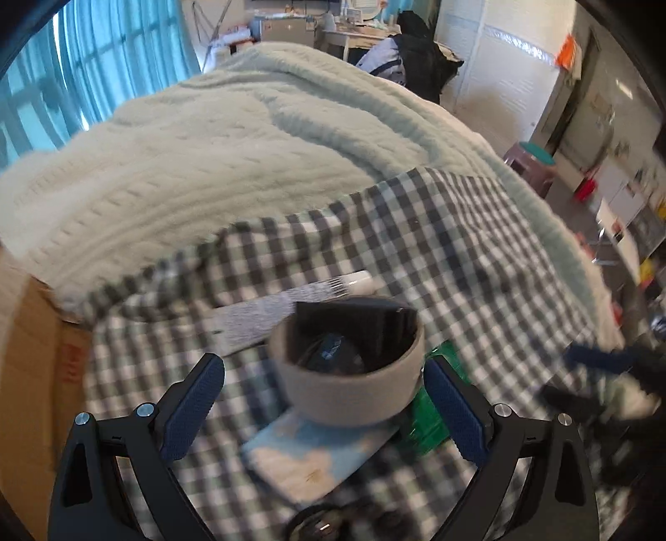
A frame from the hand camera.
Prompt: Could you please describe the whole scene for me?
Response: Two dark gripper fingers with blue pads are on either side of a round, light-coloured container holding dark objects, with a tube, a blue and white packet and a green item close by. They are on a black and white checkered cloth over a pale blanket, with brown cardboard at the left edge. Behind them is a lived-in room with blue curtains, a cluttered desk and a stool with a teal top.

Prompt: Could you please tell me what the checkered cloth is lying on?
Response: The checkered cloth is lying on a pale, textured blanket.

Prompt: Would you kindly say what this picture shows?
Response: The picture shows a gripper's two fingers reaching over a round container and several small items on a checkered cloth, with a room in the background.

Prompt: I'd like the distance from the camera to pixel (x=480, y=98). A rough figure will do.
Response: 145 cm.

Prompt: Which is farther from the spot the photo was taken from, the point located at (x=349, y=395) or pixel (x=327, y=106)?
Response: Pixel (x=327, y=106).

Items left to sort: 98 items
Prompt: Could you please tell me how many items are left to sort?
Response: There are 98 items left to sort.

